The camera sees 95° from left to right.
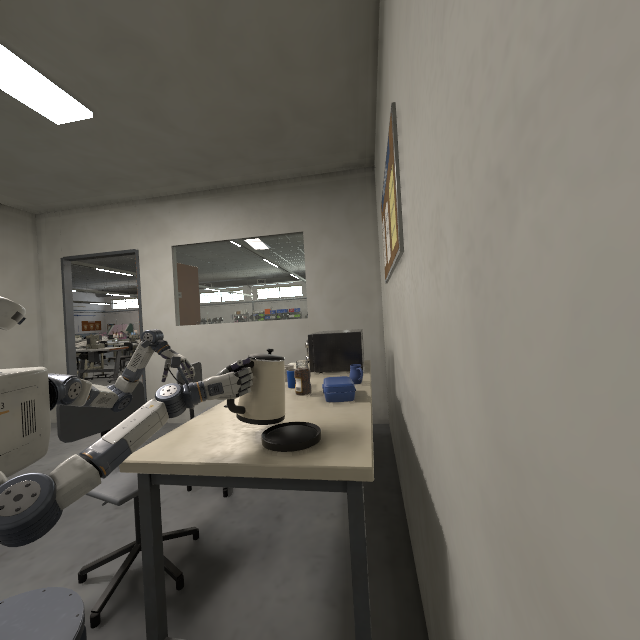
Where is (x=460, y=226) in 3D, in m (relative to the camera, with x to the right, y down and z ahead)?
(0.206, -0.137, 0.430)

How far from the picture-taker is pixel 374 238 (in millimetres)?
3066

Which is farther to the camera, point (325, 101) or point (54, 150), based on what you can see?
point (54, 150)

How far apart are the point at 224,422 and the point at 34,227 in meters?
4.548

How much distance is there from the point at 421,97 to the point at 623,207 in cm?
64.6

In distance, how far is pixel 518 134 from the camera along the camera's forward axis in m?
0.259

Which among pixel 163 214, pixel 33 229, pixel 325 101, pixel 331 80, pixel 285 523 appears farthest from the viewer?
pixel 33 229

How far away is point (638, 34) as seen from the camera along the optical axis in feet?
0.475

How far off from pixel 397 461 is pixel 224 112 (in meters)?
2.852

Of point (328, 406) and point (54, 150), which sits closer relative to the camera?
point (328, 406)

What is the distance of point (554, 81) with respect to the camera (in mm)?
208

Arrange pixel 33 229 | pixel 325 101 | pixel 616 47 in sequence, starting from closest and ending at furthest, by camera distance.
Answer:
pixel 616 47 → pixel 325 101 → pixel 33 229

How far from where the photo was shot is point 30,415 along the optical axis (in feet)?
2.713

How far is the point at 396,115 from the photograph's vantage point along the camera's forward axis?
3.523 ft

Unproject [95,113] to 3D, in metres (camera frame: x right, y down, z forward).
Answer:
(-1.619, -1.489, 2.109)

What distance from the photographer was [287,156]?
279.4 centimetres

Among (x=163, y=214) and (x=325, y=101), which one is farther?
(x=163, y=214)

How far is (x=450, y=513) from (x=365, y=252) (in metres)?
2.732

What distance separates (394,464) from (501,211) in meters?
2.289

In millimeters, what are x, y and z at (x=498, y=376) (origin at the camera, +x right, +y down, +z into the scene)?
(201, 64, 329)

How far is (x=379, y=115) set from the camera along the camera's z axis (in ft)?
6.314

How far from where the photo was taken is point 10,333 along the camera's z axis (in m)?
3.451

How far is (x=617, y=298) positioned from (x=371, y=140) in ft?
9.639
